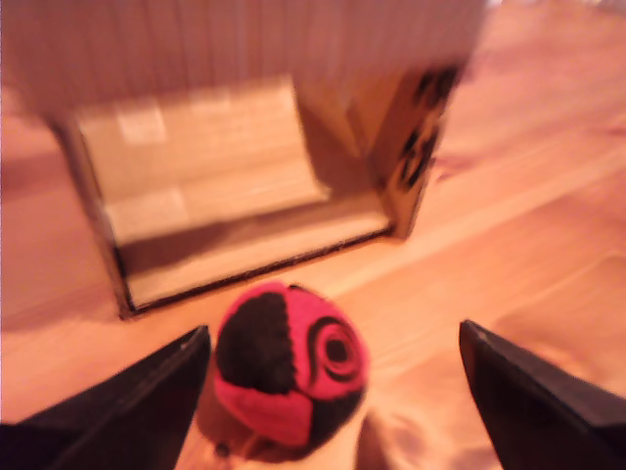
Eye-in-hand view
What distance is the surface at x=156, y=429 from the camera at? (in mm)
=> 97 mm
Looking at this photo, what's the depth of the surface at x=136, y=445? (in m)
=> 0.089 m
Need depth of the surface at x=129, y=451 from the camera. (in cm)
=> 8.6 cm
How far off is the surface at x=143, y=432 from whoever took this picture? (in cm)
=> 9.1 cm
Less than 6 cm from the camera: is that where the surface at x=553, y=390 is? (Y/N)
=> N
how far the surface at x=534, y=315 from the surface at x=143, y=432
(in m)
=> 0.183 m
